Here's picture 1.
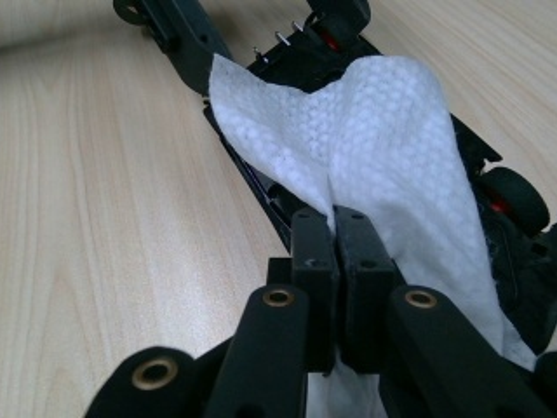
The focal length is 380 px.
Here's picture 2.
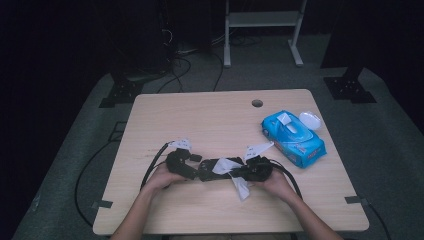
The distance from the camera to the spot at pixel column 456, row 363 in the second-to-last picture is 51 mm.
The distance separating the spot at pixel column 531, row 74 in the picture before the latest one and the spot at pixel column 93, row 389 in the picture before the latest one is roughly 223 mm.
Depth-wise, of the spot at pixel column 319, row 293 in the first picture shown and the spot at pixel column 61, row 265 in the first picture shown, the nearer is the spot at pixel column 319, row 293 in the first picture shown.
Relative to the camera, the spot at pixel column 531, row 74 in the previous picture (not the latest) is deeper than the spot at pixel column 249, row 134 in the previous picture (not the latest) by 72 mm.
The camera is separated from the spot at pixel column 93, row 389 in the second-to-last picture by 130 mm.
